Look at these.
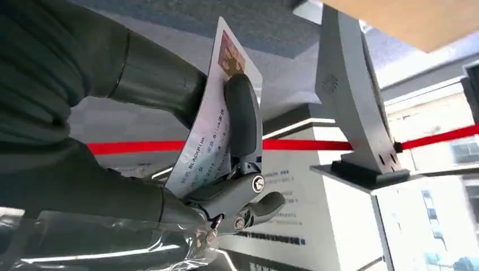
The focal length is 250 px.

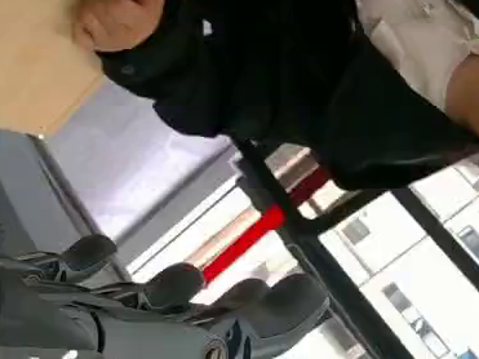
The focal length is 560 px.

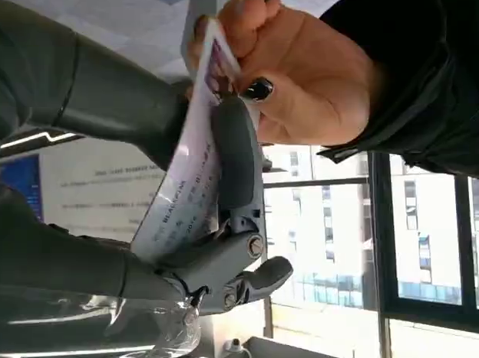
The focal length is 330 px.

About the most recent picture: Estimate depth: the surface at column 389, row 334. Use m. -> 3.23 metres
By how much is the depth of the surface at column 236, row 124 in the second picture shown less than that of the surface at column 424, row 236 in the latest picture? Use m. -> 2.22 metres
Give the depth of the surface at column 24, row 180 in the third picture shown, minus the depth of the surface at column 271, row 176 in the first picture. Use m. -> 1.63 metres
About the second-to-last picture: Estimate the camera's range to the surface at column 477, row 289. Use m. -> 3.19 metres
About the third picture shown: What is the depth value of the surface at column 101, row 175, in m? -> 4.12 metres
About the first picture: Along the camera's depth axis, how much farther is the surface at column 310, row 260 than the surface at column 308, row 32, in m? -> 1.49 metres
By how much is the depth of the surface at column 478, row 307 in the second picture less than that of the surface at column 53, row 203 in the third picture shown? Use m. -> 1.63 metres
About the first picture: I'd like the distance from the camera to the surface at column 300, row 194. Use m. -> 3.26 metres
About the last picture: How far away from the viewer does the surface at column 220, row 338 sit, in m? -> 3.21 metres
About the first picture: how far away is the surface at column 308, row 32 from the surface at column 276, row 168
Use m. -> 2.31 metres
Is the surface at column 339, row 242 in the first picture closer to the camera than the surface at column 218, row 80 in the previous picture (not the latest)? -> no
